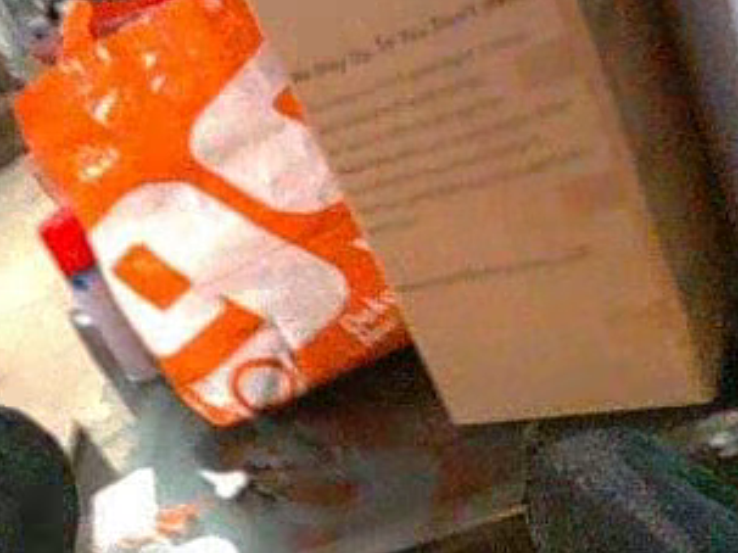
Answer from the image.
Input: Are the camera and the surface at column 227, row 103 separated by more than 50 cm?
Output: yes
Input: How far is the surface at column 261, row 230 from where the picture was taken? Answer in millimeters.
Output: 706 mm from the camera.
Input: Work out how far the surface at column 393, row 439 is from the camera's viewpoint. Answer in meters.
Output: 0.680 m or so.
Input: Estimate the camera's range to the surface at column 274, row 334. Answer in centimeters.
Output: 73.5 cm or so.
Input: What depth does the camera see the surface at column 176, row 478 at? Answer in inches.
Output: Estimated at 30.1 in.
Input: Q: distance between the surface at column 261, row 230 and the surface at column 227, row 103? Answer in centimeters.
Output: Roughly 9.3 cm.
